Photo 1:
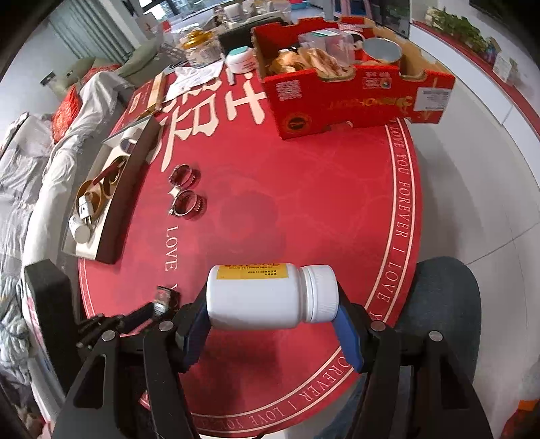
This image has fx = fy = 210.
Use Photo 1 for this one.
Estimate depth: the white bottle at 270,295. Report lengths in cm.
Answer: Somewhere near 8.8 centimetres.
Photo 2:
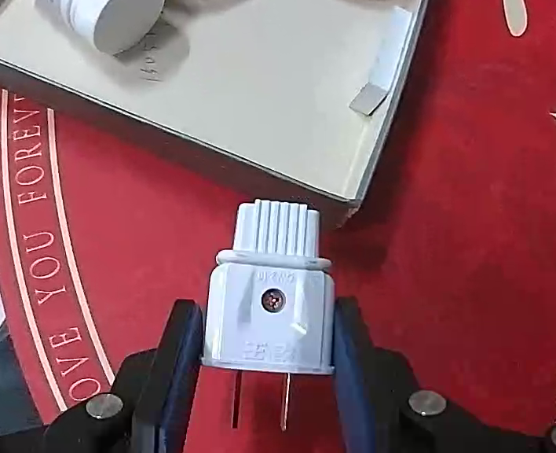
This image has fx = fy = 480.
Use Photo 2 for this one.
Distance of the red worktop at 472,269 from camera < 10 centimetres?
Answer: no
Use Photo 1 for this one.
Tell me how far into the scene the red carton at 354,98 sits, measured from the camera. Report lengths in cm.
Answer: I'd say 17.9 centimetres.
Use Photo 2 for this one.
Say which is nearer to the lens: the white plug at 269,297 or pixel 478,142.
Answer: The white plug at 269,297, it seems.
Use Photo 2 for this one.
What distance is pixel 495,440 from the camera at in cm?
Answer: 7.1 centimetres from the camera.
